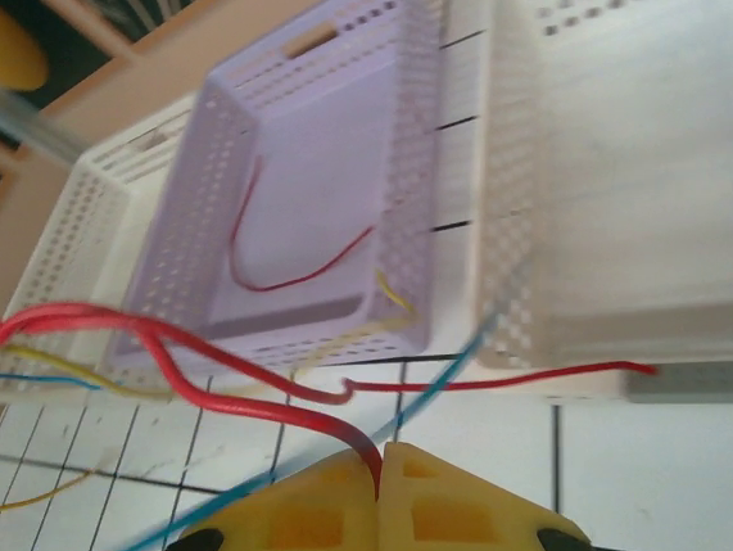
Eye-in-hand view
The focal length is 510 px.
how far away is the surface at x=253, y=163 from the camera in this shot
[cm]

56.0cm

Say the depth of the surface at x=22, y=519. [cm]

51.8cm

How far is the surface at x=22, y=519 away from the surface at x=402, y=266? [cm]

50.5cm

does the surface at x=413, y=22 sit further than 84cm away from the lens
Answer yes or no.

no

